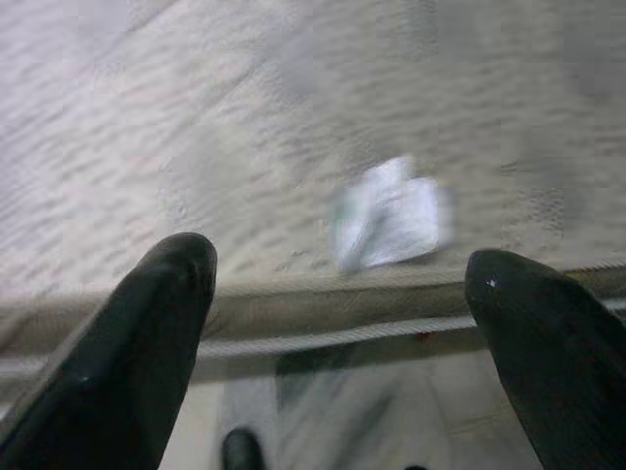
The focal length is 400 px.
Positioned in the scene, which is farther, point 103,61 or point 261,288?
point 103,61

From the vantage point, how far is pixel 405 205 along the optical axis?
0.994ft

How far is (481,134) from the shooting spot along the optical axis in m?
0.359

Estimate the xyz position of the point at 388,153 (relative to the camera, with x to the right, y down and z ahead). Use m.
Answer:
(0.064, -0.070, 0.344)

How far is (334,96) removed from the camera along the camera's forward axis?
0.358 meters

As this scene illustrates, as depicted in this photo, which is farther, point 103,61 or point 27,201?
point 103,61

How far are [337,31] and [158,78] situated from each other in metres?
0.173

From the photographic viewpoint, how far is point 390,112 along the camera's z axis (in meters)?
0.358

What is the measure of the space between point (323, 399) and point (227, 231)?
48.1 cm

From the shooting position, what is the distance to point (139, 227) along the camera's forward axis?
309 mm

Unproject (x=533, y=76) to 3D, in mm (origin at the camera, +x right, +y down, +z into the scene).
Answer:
(213, -153, 385)

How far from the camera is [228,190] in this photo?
1.059ft

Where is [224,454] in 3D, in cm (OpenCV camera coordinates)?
(-14.9, 36.2, 64.9)

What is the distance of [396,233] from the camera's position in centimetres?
29.4

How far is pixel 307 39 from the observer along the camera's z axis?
0.375m

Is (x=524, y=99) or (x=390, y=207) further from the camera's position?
(x=524, y=99)

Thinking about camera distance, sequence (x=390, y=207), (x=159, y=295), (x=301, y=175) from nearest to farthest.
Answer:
(x=159, y=295), (x=390, y=207), (x=301, y=175)

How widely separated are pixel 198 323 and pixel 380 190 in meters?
0.230

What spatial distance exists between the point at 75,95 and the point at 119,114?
43mm

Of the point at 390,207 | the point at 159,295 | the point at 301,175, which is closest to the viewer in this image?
the point at 159,295

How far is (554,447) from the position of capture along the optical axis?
72mm

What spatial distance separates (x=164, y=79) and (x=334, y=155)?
0.542ft

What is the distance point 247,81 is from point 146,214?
0.149 m
